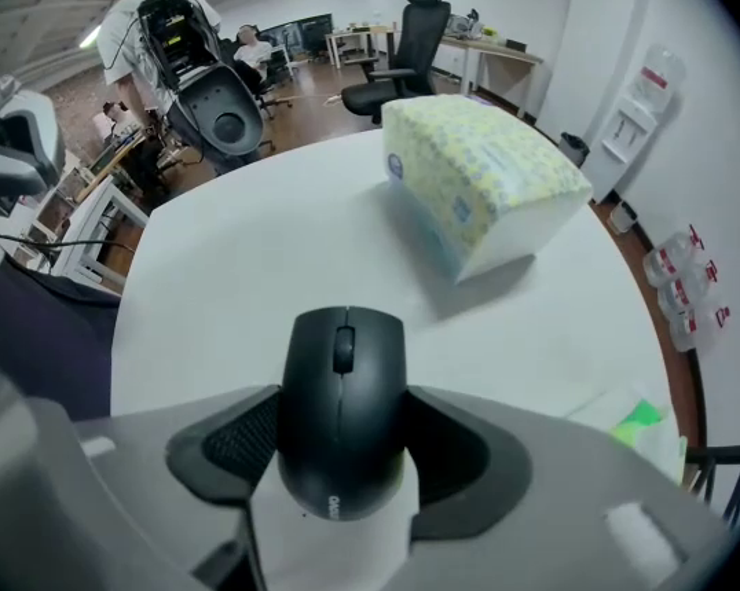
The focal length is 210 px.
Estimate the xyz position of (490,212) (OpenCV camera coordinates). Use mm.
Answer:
(56, -37, 85)

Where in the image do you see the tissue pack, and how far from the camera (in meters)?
[480, 175], 0.086 meters

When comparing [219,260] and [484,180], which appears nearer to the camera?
[484,180]

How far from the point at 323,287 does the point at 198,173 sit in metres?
2.765

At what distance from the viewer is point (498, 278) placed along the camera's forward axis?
0.499ft

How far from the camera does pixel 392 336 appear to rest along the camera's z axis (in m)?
0.112

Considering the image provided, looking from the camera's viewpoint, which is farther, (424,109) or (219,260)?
(219,260)

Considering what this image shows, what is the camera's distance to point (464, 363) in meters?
0.131

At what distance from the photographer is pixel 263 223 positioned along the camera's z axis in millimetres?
187

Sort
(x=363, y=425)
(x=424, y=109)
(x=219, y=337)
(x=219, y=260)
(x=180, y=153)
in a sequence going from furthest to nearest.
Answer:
(x=180, y=153), (x=219, y=260), (x=219, y=337), (x=424, y=109), (x=363, y=425)

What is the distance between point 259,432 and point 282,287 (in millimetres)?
108

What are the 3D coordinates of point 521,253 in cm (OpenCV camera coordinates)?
(11.7, -3.1, 14.1)

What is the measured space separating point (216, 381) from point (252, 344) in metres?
0.043

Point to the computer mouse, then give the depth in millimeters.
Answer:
(341, 395), 95 millimeters

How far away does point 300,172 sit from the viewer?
216 mm

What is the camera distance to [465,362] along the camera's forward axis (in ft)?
0.430

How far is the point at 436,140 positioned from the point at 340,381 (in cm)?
14.1

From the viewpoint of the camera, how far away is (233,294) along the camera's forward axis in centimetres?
15.8

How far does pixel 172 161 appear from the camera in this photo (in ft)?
6.063
